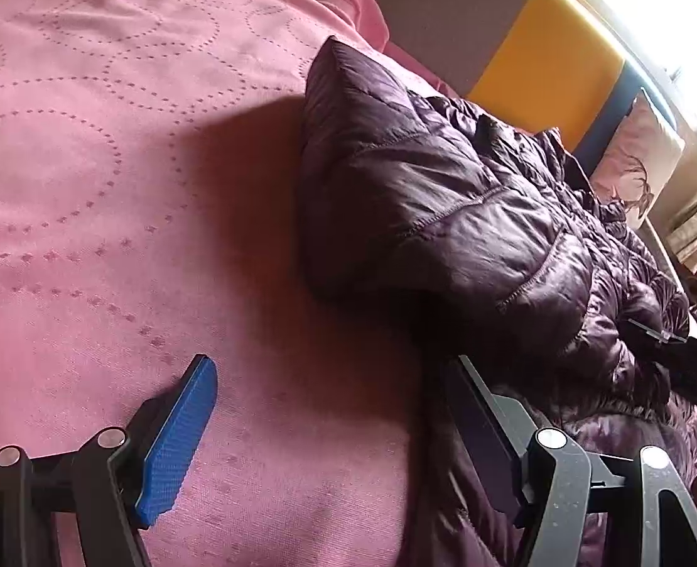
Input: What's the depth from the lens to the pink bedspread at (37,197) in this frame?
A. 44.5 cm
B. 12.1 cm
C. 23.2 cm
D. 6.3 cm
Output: B
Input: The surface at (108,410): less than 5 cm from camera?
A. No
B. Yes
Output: A
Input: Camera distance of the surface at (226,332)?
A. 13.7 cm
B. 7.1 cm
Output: A
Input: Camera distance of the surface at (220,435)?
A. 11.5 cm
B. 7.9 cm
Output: A
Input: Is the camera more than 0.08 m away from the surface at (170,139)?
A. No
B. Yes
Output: B
